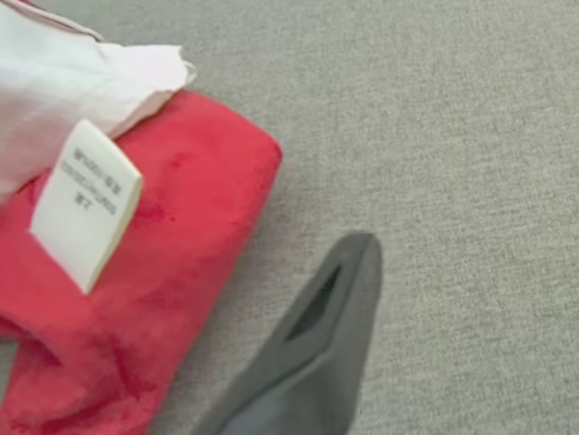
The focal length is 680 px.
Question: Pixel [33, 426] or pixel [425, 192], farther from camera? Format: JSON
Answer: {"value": "pixel [425, 192]"}

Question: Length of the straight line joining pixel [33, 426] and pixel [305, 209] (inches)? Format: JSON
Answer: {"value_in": 3.7}

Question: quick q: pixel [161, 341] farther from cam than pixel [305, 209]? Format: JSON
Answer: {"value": false}

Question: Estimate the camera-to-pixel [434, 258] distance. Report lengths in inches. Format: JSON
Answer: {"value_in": 7.9}

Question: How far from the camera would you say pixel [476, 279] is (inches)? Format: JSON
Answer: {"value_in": 7.5}

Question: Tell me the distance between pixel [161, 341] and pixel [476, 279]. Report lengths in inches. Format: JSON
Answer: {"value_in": 3.3}

